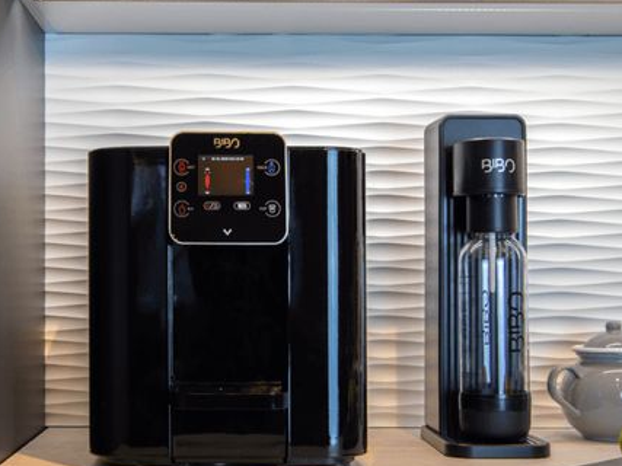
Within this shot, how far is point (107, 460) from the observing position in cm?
122

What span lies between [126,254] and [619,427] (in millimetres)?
699

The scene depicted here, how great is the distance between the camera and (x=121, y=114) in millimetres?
1597

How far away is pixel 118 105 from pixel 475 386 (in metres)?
0.68

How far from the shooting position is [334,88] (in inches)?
63.1

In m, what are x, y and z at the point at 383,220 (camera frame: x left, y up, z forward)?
(-0.11, 0.02, 1.60)

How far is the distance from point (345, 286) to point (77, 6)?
0.56m

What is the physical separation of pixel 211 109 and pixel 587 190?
1.91ft

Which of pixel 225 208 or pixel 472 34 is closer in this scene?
pixel 225 208

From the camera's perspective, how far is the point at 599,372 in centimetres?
141

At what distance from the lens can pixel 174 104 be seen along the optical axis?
5.25ft

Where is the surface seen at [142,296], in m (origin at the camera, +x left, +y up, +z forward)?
(0.19, -0.07, 1.19)

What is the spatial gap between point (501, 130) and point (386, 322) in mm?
348

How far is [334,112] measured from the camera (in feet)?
5.25

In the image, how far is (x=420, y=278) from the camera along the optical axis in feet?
5.25

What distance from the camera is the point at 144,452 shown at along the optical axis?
3.87 feet

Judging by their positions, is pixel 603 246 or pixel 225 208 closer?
pixel 225 208

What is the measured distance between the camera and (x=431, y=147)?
1.46 meters

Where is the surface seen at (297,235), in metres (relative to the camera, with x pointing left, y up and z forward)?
(0.01, 0.00, 1.19)

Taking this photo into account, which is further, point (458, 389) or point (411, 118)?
point (411, 118)

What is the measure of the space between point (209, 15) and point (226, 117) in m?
0.18
